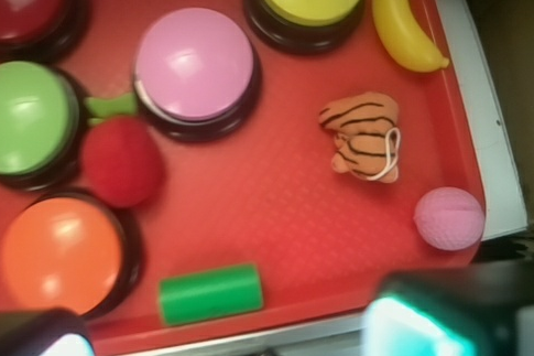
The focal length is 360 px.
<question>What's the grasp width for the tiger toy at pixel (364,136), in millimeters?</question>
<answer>44 mm.</answer>
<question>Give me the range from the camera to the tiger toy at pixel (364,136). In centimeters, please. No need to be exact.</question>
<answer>24 cm.</answer>
